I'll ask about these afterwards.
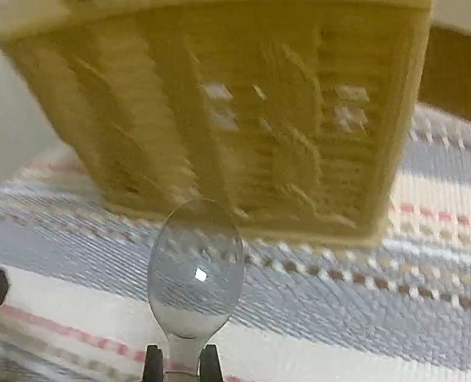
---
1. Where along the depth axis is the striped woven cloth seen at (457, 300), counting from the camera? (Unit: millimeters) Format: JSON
{"estimate_mm": 181}
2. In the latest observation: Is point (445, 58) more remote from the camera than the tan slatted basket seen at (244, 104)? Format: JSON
{"estimate": true}
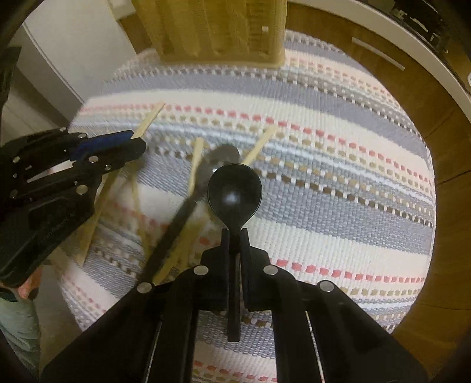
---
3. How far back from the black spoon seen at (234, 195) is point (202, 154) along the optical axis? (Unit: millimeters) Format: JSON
{"estimate_mm": 40}
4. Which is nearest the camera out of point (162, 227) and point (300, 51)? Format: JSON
{"estimate": "point (162, 227)"}
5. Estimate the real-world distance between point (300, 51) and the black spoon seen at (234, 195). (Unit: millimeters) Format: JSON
{"estimate_mm": 249}
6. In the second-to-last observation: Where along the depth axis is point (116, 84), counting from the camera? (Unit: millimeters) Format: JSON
{"estimate_mm": 155}
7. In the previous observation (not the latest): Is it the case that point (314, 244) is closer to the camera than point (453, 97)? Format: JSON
{"estimate": true}
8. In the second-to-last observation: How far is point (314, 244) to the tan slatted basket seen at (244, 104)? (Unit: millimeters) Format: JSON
{"estimate_mm": 101}
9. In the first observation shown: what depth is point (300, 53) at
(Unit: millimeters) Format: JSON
{"estimate_mm": 125}
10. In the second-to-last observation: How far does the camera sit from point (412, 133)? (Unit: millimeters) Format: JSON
{"estimate_mm": 264}
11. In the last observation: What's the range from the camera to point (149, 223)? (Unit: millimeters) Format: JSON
{"estimate_mm": 156}
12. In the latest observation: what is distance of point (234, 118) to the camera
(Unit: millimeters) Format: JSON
{"estimate_mm": 177}
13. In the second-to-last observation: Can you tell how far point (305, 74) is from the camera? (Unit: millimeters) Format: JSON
{"estimate_mm": 131}
